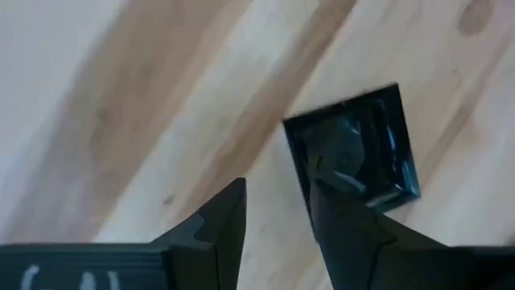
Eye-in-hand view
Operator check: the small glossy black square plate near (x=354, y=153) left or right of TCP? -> right
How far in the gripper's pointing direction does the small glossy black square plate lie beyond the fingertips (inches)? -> 0.8
